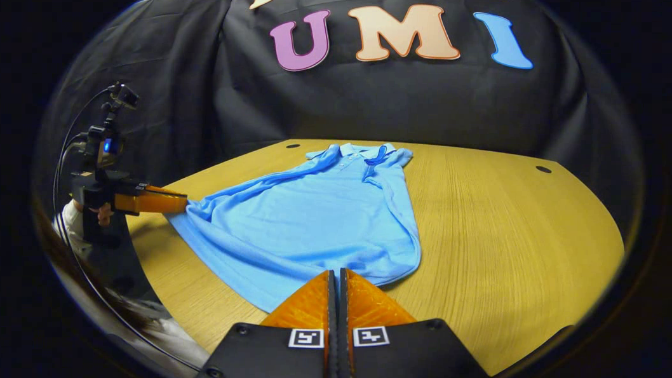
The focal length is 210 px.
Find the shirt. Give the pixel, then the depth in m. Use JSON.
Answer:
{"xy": [318, 217], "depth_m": 0.282}

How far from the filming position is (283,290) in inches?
6.42

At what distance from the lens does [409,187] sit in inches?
13.34

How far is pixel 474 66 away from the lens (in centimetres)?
43.1

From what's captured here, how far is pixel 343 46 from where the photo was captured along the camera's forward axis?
0.577 metres

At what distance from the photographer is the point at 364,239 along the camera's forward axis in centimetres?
23.1

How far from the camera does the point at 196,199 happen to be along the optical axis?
1.153 feet

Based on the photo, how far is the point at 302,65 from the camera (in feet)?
2.180

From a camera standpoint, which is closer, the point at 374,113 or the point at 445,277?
the point at 445,277

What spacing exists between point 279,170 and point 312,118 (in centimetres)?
41.1

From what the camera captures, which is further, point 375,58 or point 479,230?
point 375,58

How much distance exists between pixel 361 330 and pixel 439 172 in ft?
1.328

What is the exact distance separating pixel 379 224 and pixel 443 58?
0.651 metres

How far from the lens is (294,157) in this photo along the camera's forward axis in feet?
1.882

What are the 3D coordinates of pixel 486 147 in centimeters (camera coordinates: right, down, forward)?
(51.6, -16.0, 55.0)

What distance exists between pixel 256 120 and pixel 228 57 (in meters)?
0.446

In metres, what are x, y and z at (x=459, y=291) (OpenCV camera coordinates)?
(0.112, 0.107, 0.139)

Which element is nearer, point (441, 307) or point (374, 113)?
point (441, 307)
